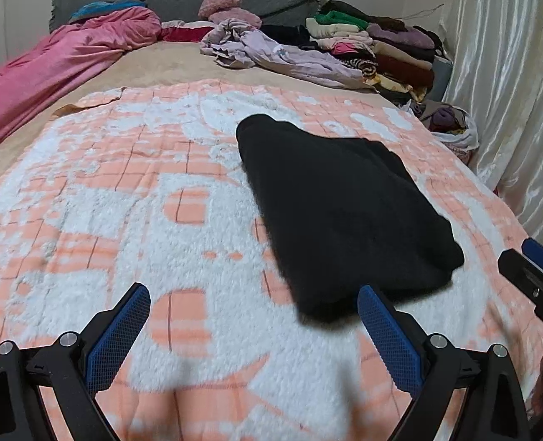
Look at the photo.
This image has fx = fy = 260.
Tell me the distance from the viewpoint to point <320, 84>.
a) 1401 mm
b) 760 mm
b

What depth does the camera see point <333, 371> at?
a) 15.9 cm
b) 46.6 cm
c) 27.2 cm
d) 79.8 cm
a

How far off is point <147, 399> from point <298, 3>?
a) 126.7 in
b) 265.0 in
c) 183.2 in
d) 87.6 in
d

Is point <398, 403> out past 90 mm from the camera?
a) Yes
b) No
a

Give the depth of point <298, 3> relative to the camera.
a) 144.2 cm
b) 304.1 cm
a

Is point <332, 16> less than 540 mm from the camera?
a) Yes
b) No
b

